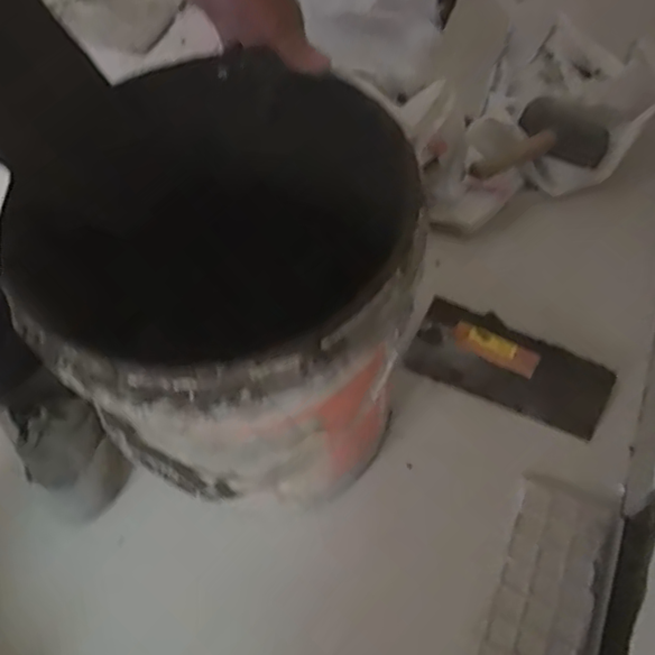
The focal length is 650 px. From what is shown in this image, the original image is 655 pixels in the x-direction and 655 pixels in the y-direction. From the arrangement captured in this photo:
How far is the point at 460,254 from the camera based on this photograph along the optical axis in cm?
93.1

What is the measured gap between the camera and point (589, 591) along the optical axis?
2.078 feet

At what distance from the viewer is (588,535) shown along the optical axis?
659mm

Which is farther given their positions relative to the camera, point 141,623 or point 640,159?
point 640,159

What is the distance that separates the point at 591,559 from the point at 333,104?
49.8 cm

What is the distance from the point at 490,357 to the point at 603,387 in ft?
0.41

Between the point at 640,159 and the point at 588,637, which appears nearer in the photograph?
the point at 588,637

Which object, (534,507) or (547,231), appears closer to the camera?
(534,507)

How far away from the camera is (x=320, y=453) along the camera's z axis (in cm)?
57.7

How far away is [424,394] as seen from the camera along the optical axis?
756mm

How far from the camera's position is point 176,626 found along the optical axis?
2.353ft

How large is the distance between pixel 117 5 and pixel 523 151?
78.2 centimetres

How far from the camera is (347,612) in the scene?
0.73 metres

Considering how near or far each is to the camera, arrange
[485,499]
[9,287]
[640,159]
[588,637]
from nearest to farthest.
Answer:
1. [9,287]
2. [588,637]
3. [485,499]
4. [640,159]

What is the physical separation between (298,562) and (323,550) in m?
0.03

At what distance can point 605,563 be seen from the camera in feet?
2.12

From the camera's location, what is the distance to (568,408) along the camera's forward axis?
0.72m

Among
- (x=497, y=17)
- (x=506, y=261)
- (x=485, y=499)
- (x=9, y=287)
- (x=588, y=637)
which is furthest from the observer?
(x=497, y=17)

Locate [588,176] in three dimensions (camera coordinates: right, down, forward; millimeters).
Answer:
(345, -199, 864)

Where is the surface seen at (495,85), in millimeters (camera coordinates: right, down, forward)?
(242, -349, 944)

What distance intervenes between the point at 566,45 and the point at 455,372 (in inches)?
22.66

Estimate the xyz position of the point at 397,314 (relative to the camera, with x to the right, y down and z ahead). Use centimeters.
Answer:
(4.8, -0.9, 44.5)

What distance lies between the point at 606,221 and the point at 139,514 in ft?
2.21
